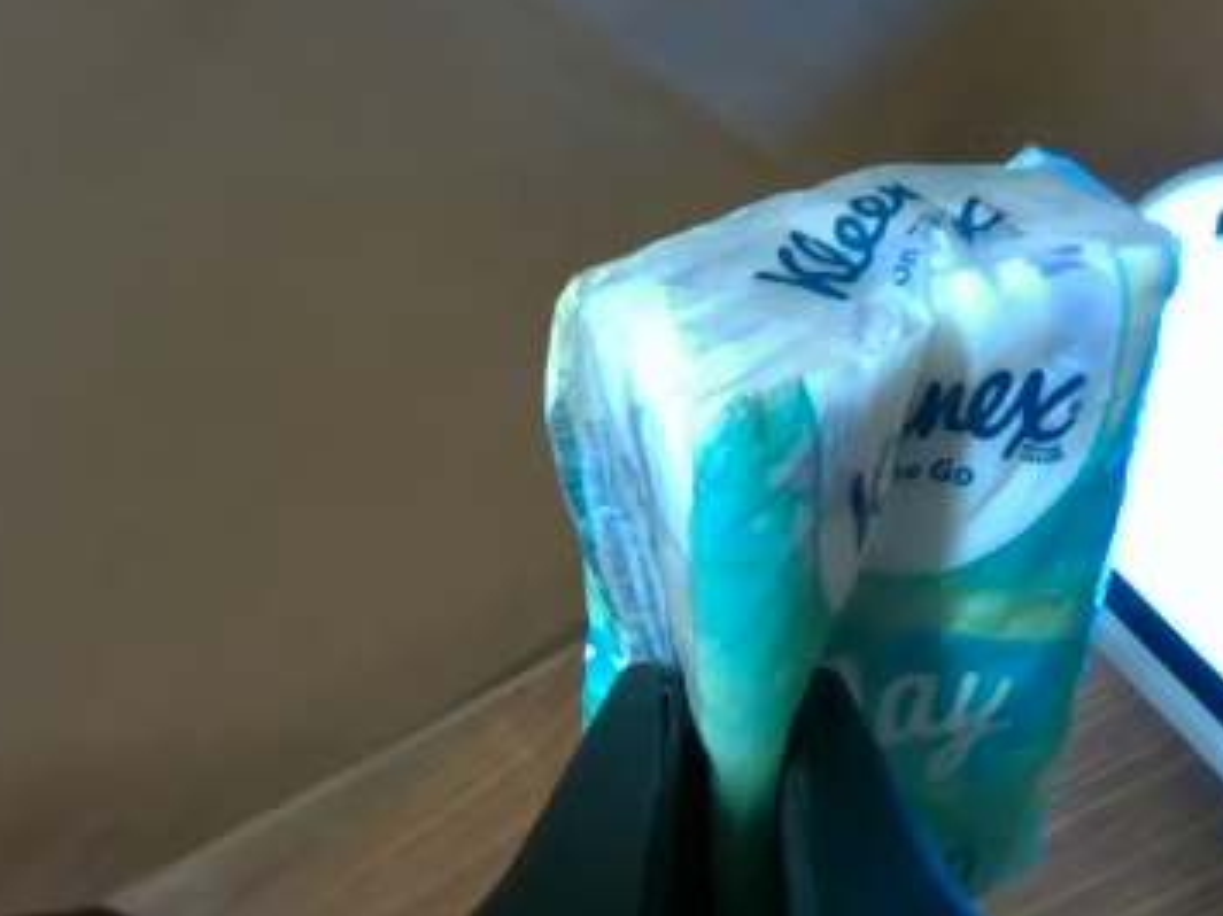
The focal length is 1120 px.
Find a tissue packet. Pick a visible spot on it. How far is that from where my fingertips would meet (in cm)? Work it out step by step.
Where the fingertips would meet: pixel (713, 726), depth ≈ 9.5 cm
Tissue packet: pixel (845, 373), depth ≈ 7.6 cm
Forward = object depth - fingertip depth = 7.6 - 9.5 = -1.9 cm
Right of the fingertips ≈ 0.9 cm
Down from the fingertips ≈ -3.1 cm
Distance = sqrt(forward^2 + right^2 + down^2) = sqrt((-1.9)^2 + 0.9^2 + (-3.1)^2) = 3.7 cm
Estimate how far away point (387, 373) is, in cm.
26.8
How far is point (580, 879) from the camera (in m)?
0.060
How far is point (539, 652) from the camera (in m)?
0.413
